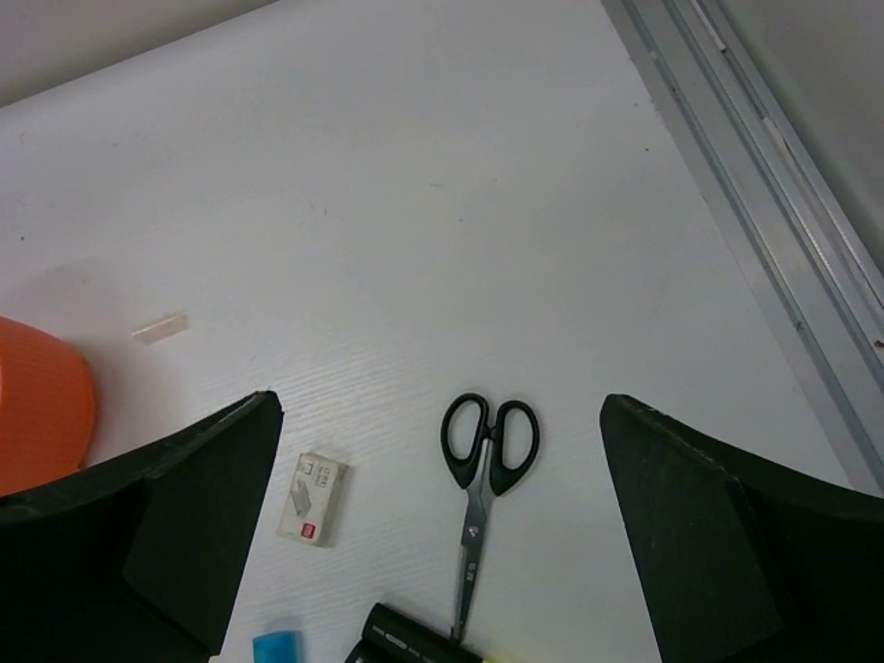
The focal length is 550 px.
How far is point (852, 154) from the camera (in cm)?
39.0
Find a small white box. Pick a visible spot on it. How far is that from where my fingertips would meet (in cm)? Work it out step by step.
Where the fingertips would meet: at (437, 405), depth ≈ 14.9 cm
Small white box: at (311, 497), depth ≈ 35.6 cm
Ahead = object depth − fingertip depth = 35.6 − 14.9 = 20.7 cm
Right of the fingertips ≈ -8.2 cm
Down from the fingertips ≈ 9.0 cm
Total distance = √(ahead² + right² + down²) = √(20.7² + (-8.2)² + 9.0²) = 24.0 cm
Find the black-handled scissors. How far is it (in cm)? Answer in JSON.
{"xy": [479, 473], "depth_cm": 35.2}
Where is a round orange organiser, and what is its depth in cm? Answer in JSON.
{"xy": [47, 394], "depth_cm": 35.6}
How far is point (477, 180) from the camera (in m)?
0.42
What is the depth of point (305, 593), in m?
0.35
